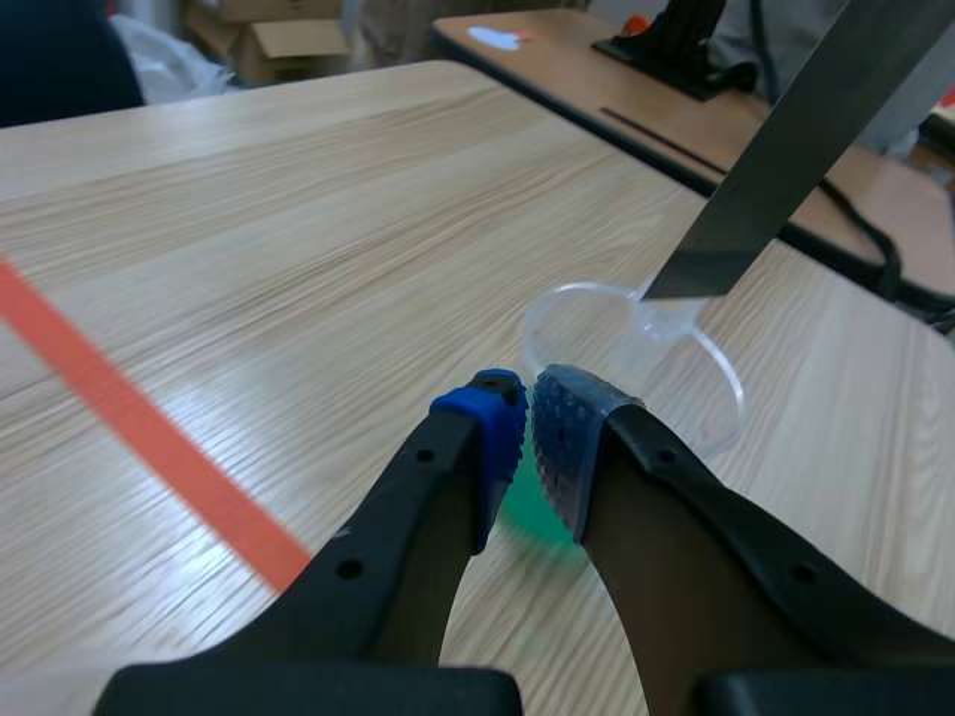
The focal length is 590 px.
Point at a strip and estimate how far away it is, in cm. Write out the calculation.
Pixel: (260, 540)
Opposite edges: (126, 441), (157, 409)
Size in the image = sqrt((157 - 126)**2 + (441 - 409)**2) = 45 px
Actual size ~ 1.8 cm
Distance from the camera = focal length * actual size / size in the image = 590 * 1.8 / 45 = 23.6 cm
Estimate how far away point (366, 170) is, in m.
0.44
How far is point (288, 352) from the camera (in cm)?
29.6
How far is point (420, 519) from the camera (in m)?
0.07
